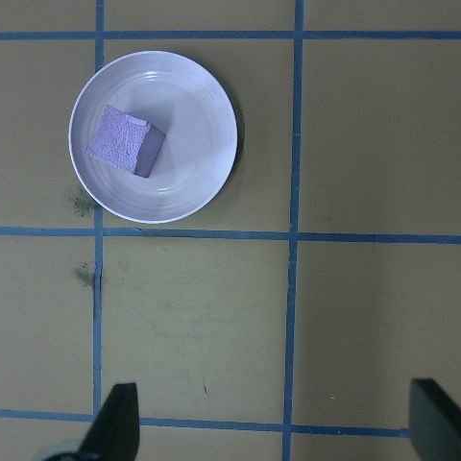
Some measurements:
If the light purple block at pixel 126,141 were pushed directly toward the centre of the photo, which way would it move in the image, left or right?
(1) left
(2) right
2
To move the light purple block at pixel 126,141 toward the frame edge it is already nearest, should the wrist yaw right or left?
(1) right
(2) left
1
